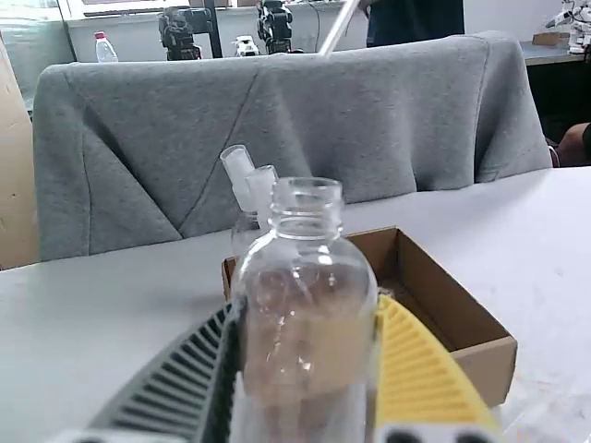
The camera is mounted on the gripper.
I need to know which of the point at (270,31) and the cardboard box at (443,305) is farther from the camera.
The point at (270,31).
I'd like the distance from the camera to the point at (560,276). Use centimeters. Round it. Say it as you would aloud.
Thirty-six centimetres.
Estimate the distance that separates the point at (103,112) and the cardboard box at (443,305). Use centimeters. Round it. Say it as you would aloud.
Thirty-two centimetres.
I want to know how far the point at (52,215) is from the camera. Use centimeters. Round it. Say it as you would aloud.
Forty-one centimetres.
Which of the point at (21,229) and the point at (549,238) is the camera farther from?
The point at (21,229).
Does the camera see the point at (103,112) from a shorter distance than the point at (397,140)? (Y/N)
Y.
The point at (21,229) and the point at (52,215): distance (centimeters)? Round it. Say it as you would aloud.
Sixty-eight centimetres.
